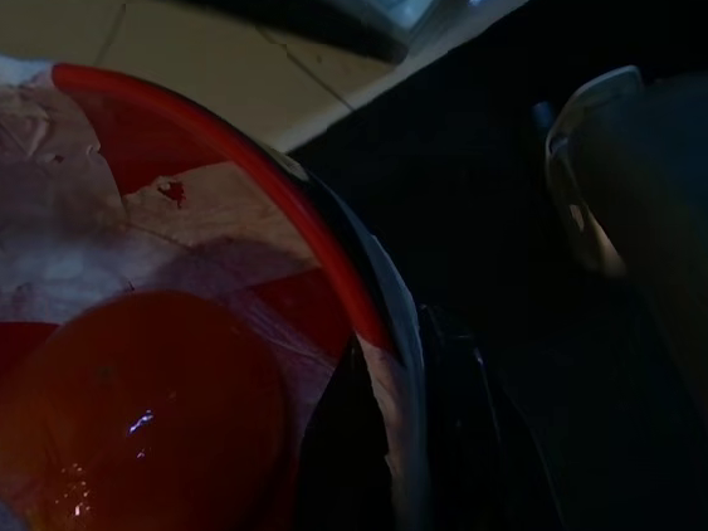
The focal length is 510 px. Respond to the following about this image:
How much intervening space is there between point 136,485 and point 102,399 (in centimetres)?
1.7

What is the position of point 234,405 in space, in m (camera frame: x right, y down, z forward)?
(-0.025, 0.029, 0.105)

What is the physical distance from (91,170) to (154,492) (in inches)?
2.74

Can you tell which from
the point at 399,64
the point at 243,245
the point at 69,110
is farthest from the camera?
the point at 399,64

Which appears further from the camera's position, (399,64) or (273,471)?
(399,64)

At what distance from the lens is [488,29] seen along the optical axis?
531 mm

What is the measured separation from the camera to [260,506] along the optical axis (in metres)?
0.108

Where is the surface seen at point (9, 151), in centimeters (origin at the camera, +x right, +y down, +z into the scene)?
(-7.1, -2.4, 10.4)

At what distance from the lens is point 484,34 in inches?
21.00

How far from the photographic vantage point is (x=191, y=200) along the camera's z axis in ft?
0.384

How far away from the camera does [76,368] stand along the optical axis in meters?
0.098

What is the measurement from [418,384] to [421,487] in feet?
0.043

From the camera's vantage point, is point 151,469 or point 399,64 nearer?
point 151,469

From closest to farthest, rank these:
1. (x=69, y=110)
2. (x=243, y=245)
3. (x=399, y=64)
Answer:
(x=69, y=110) < (x=243, y=245) < (x=399, y=64)

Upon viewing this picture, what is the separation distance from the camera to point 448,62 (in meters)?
0.549

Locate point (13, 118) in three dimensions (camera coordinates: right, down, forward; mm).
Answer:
(-64, -27, 94)

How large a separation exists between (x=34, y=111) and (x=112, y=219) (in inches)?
1.56

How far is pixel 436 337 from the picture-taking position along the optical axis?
0.073m

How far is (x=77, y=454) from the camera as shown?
0.301 feet

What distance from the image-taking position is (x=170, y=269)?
13.5 centimetres

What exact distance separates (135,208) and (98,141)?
0.026 meters

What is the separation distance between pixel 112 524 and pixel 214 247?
0.210ft
